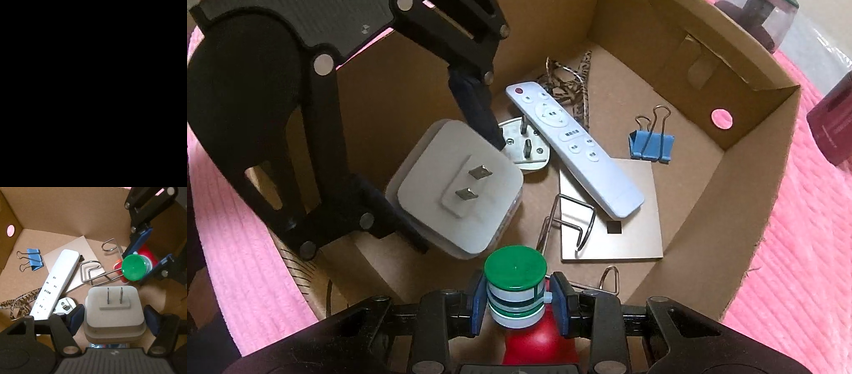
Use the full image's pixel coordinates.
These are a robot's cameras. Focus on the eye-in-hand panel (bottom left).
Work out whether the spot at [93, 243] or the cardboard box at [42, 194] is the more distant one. spot at [93, 243]
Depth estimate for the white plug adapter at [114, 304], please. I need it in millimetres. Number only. 139
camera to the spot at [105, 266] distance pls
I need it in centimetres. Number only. 25.8
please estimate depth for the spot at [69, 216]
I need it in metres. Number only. 0.233
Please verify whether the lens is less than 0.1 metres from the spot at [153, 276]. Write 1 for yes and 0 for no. 0
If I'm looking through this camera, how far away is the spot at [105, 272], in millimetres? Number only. 251
